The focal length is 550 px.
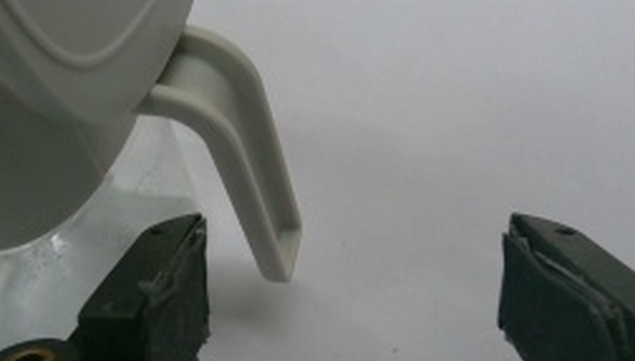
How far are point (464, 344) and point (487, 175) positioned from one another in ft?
0.23

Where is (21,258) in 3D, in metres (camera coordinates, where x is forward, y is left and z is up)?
(0.195, 0.108, -0.029)

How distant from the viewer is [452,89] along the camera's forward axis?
0.24m

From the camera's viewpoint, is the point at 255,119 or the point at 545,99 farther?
the point at 545,99

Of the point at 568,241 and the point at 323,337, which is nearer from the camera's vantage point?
the point at 568,241

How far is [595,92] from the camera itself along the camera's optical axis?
23.1 centimetres

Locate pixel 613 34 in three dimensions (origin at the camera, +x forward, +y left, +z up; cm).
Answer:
(25.5, -13.4, 6.6)

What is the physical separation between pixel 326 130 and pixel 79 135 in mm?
131

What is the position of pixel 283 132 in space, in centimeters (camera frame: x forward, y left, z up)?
(22.9, 1.4, 1.9)

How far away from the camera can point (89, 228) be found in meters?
0.20

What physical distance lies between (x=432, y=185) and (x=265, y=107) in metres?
0.10

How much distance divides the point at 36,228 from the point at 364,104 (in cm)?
15.2

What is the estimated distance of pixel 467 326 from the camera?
0.549 ft

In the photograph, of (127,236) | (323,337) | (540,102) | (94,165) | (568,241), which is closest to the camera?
(568,241)

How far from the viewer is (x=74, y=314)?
179mm

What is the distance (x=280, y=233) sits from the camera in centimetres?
15.7

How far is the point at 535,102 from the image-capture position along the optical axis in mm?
230

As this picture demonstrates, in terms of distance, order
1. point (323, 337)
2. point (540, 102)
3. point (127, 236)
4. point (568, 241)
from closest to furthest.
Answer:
point (568, 241) < point (323, 337) < point (127, 236) < point (540, 102)

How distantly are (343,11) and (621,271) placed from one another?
0.746ft

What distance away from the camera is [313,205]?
20.3 cm

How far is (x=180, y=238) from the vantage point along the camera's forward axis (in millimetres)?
89

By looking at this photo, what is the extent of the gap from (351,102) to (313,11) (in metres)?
0.07

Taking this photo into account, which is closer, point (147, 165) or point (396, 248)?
point (396, 248)
